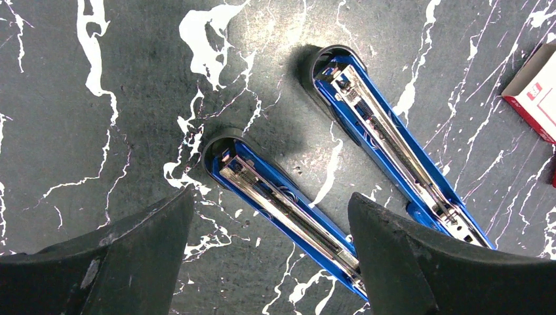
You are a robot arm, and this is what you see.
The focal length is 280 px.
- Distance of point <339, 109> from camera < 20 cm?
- yes
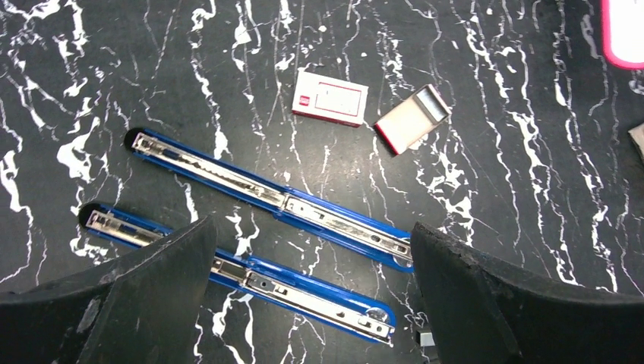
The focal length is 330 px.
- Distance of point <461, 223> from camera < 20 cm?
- no
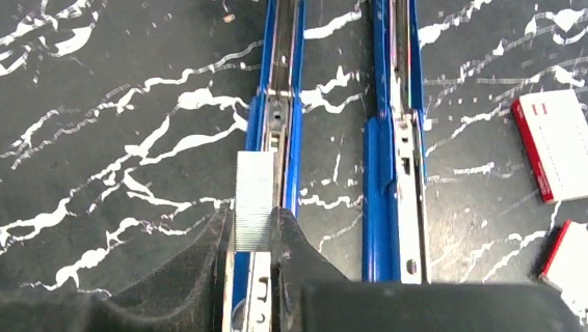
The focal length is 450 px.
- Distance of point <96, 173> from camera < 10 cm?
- no
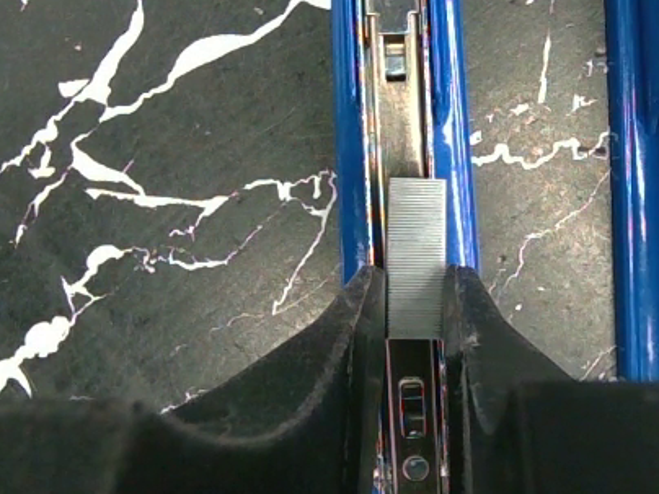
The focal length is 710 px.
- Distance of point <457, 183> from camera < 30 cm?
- yes
